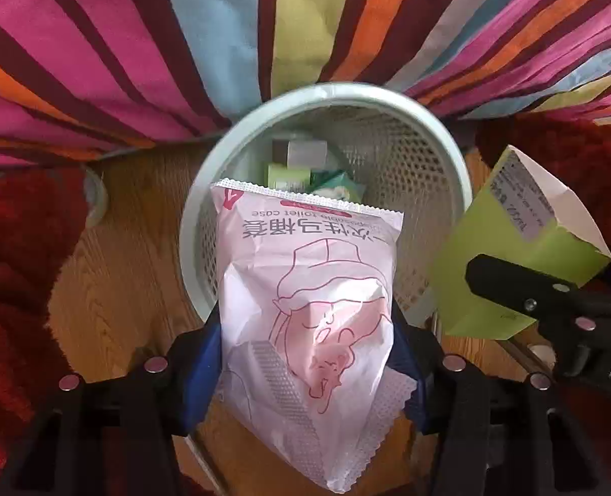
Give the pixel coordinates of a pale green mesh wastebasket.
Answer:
(449,165)

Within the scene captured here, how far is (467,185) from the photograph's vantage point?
0.240 m

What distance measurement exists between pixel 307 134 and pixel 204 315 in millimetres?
278

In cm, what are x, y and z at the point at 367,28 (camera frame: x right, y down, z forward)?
(2.9, -10.1, 11.5)

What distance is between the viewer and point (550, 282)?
0.084 meters

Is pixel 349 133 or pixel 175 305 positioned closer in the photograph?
pixel 349 133

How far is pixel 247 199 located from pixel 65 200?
0.778 feet

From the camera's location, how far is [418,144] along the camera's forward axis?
24.7 centimetres

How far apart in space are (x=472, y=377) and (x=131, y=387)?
0.285 ft

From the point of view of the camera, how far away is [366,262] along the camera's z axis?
0.099 meters

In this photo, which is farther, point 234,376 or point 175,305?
point 175,305

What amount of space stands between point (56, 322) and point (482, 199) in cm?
63.4

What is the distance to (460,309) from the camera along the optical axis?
13.1cm

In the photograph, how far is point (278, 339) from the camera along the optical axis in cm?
8.5

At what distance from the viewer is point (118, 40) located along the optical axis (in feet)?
0.278

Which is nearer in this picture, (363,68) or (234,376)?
(234,376)

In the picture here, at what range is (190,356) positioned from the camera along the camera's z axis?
8.1 centimetres

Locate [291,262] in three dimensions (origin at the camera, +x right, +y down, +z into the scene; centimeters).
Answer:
(-0.4, 0.4, 9.5)
